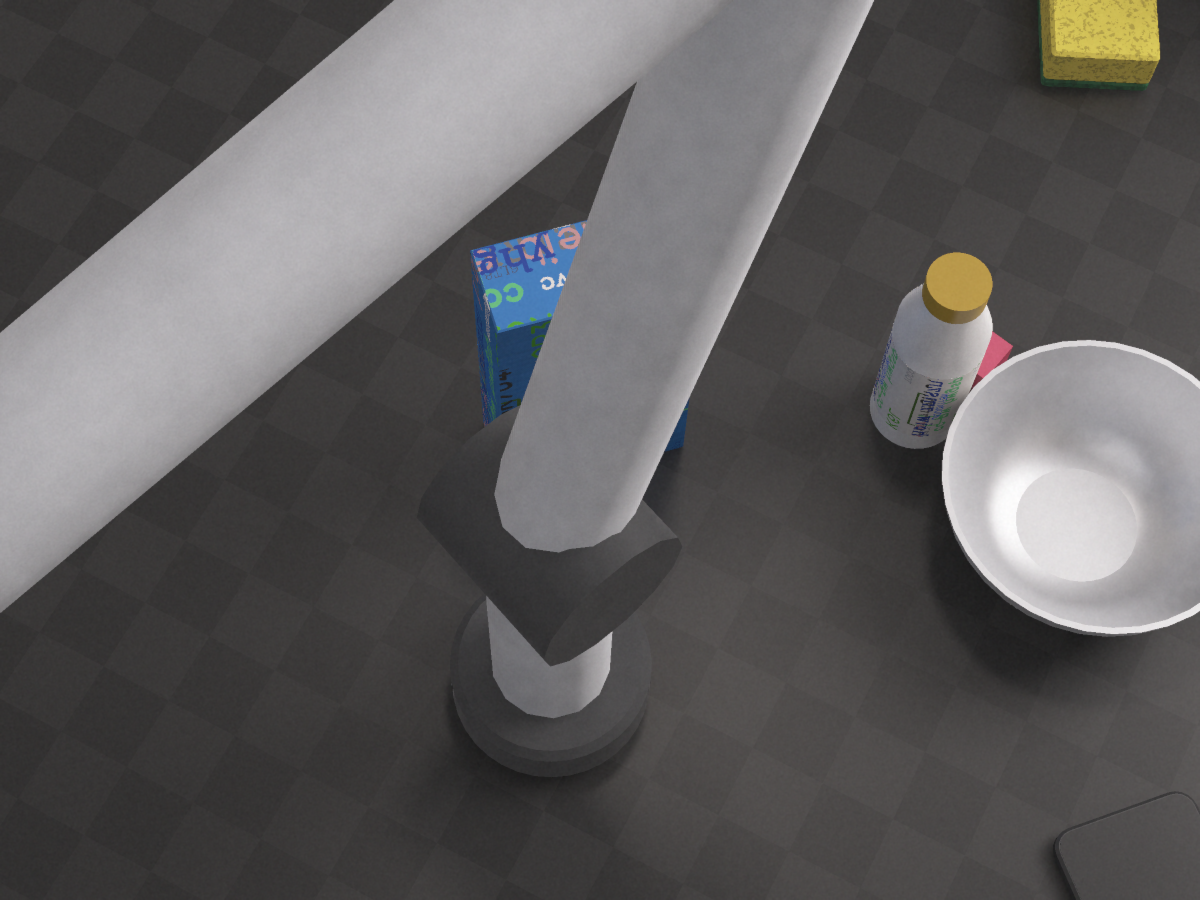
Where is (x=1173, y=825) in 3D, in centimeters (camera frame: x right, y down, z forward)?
(26.8, 17.5, 100.8)

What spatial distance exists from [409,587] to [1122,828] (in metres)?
0.358

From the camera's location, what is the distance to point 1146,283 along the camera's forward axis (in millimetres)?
1133

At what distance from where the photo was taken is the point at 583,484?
2.564 ft

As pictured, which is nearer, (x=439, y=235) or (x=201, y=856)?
(x=439, y=235)

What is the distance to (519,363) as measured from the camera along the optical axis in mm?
946

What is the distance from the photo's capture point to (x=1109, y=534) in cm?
107.1

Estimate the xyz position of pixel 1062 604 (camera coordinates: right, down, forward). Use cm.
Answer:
(22.5, 7.5, 104.9)

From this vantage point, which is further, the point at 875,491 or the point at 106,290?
the point at 875,491

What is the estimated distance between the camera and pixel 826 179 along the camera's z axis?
115.5 cm

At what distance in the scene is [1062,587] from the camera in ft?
3.472

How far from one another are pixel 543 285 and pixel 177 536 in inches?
10.24

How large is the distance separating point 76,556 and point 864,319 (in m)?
0.417

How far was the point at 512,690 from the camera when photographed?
97.9cm

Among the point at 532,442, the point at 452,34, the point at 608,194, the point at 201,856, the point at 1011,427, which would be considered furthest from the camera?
the point at 1011,427

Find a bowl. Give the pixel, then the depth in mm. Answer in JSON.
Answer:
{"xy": [1081, 486], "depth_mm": 1081}

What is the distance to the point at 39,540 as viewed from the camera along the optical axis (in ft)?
1.810

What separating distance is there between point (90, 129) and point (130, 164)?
0.032m
